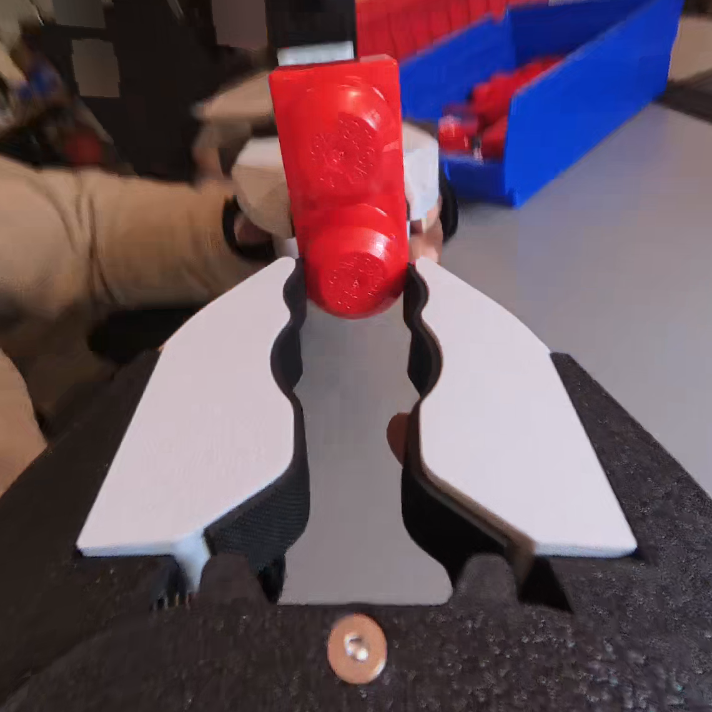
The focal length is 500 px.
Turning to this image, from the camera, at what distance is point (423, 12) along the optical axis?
2.411ft

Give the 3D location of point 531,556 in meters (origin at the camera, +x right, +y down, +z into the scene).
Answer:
(0.022, 0.024, 0.066)

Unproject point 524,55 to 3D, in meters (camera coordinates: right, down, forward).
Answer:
(0.217, -0.391, 0.602)

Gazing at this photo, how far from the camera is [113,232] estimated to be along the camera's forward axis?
0.40m

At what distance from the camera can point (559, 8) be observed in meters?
0.54

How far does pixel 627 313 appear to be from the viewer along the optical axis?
12.12 inches

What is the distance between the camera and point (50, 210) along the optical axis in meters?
0.38

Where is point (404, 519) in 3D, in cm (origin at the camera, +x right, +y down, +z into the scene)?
(0.8, 2.4, 8.2)

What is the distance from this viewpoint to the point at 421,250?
195mm

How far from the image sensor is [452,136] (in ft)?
1.51

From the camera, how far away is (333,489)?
0.28m

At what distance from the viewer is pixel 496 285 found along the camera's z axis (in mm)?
364
